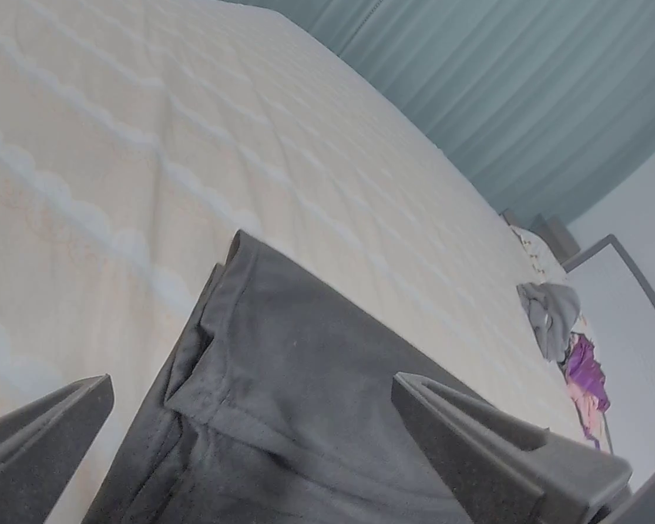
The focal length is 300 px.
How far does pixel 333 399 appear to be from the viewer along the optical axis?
168mm

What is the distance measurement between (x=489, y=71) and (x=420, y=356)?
163.2 centimetres

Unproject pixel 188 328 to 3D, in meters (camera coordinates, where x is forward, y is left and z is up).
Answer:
(0.136, 0.066, -0.033)

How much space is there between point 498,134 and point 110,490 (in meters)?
1.897

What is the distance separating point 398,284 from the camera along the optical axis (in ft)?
1.035

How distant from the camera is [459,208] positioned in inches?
30.13

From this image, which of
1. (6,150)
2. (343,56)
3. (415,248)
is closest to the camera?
(6,150)

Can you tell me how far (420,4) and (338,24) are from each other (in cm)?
41.1

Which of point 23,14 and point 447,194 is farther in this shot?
point 447,194

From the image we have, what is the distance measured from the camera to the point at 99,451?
0.084m

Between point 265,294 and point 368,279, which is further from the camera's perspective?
point 368,279

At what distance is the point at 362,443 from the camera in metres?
0.167

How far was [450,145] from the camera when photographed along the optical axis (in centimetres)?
157.7

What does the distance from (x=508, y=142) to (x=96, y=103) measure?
186.2 centimetres

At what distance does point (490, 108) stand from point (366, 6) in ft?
2.635

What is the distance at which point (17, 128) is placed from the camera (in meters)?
0.107

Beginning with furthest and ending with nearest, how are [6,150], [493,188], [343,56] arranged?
[493,188] > [343,56] > [6,150]

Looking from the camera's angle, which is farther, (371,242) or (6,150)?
(371,242)

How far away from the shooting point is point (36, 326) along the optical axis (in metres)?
0.085

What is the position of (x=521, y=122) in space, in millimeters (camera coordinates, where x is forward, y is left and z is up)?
(1441, -1066, 696)

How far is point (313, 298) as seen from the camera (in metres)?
0.198

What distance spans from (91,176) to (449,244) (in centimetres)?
51.5

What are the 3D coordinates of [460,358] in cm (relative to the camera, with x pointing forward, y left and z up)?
(33.1, -14.9, -10.6)
